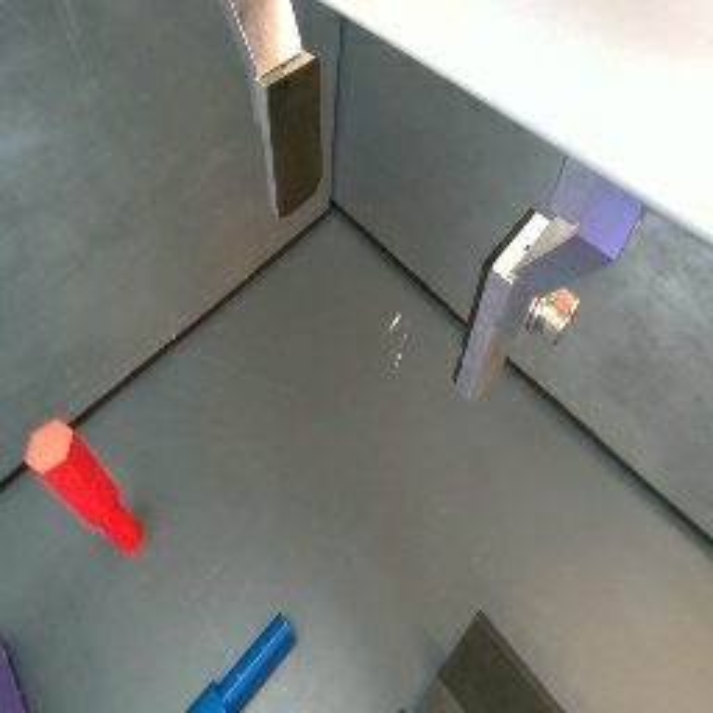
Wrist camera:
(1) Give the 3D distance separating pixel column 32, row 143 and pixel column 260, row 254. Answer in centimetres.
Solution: 17.5 centimetres
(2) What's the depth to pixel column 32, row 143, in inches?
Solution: 11.9 inches
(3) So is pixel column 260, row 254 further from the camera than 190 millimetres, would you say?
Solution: yep
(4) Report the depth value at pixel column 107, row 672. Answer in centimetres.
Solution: 25.5 centimetres
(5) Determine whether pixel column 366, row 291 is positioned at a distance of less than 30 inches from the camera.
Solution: yep
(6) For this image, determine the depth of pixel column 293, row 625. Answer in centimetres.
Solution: 26.8 centimetres
